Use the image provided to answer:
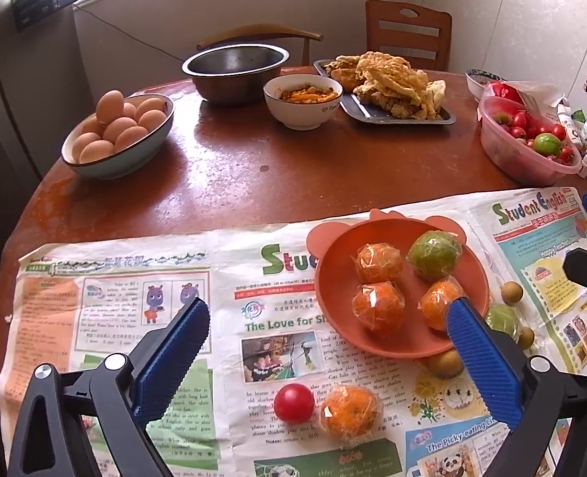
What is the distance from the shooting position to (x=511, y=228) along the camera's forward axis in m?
0.29

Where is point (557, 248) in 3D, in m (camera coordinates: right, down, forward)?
(0.345, 0.019, 0.275)

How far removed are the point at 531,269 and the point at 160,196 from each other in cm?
44.5

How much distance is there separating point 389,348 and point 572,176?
0.54m

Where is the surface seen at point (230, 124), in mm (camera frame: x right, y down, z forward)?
(-101, -173, 425)

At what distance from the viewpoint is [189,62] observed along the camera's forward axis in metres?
0.44

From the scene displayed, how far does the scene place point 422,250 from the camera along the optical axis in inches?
9.17

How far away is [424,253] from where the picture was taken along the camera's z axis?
0.23m

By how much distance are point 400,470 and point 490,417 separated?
8.8cm

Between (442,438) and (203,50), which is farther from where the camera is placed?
(203,50)

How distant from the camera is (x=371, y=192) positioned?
33.3 cm

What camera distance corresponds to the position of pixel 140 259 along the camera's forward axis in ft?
0.87

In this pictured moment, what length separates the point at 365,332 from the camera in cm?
21.8

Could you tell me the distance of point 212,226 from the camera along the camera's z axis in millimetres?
299

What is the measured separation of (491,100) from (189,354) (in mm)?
559

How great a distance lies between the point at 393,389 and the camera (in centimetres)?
19.8

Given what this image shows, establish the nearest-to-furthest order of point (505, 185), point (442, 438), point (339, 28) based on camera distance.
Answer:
point (442, 438) → point (505, 185) → point (339, 28)

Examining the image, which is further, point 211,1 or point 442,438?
point 211,1

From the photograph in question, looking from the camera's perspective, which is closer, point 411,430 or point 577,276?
point 577,276

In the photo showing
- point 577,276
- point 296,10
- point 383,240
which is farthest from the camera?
point 296,10

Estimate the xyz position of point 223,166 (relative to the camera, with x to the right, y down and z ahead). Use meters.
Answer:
(-0.090, -0.089, 0.359)

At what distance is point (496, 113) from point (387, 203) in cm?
32.3

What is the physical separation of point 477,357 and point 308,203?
257mm
